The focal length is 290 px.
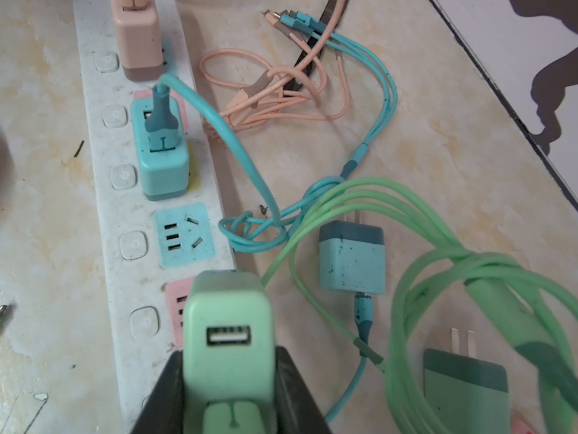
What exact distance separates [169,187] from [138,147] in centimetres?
3.0

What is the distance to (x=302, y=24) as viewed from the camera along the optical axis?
0.27 metres

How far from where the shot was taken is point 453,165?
1.019 ft

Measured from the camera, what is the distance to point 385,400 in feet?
0.76

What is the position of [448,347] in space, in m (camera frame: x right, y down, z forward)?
(0.119, 0.094, 0.263)

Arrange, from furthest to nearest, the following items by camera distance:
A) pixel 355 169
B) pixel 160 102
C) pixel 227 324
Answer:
1. pixel 355 169
2. pixel 160 102
3. pixel 227 324

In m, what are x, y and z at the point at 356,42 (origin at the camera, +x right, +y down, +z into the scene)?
(0.061, -0.156, 0.287)

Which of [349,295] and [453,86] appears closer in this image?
[349,295]

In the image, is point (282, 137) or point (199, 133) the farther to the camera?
point (282, 137)

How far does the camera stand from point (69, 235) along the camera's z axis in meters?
0.17

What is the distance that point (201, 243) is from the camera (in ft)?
0.58

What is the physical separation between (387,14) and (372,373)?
0.33 meters

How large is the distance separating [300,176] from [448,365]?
16.1 centimetres

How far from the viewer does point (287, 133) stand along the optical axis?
0.26m

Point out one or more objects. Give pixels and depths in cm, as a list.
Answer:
- white power strip (106, 204): 16.1 cm
- peach-pink plug (137, 27): 14.9 cm
- mint green plug (465, 396): 21.7 cm
- teal plug (163, 167): 13.5 cm

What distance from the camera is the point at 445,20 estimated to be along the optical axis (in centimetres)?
39.5

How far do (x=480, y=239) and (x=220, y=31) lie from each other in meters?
0.29

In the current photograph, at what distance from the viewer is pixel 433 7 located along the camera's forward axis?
0.40 m
